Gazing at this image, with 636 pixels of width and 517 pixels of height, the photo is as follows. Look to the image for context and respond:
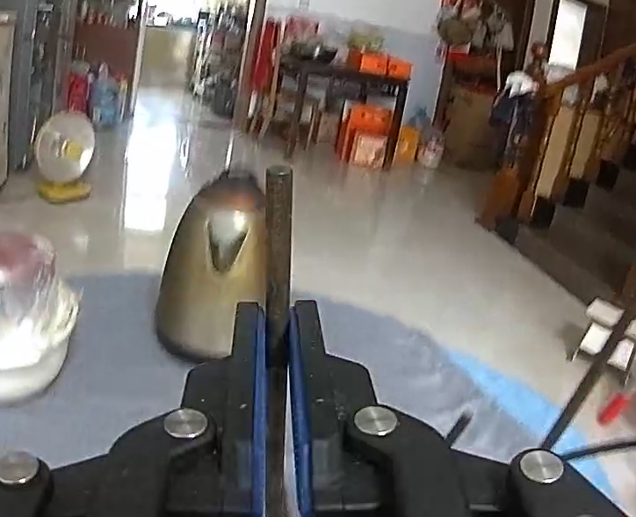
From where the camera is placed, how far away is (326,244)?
259.4 cm

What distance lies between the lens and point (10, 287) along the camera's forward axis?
434mm

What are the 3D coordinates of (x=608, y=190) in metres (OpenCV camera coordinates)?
(1.860, -0.366, 3.065)

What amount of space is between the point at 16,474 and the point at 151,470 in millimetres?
20

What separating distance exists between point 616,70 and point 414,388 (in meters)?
3.18

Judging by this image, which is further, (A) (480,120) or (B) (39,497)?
(A) (480,120)

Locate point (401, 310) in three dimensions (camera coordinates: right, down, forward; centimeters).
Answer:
(33.0, 21.1, 212.6)

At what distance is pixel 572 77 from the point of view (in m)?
2.82

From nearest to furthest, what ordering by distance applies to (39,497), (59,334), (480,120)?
(39,497)
(59,334)
(480,120)

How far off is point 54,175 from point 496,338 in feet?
6.83

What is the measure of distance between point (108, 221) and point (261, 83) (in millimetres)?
2461

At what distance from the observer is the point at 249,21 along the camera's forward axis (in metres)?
4.21

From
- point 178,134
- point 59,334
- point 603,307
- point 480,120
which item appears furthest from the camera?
point 480,120

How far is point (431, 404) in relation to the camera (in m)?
0.64

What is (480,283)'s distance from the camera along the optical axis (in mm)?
2505

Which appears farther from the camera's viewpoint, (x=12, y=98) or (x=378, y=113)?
(x=378, y=113)

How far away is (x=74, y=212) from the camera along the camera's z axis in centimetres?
226.9

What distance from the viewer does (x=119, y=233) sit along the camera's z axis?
2.20m

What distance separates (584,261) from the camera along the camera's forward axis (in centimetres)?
256.9

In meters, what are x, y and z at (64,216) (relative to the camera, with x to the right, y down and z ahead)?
(-1.122, -0.162, 2.206)

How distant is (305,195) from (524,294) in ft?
4.63

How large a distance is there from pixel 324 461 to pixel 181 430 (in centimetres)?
2.2
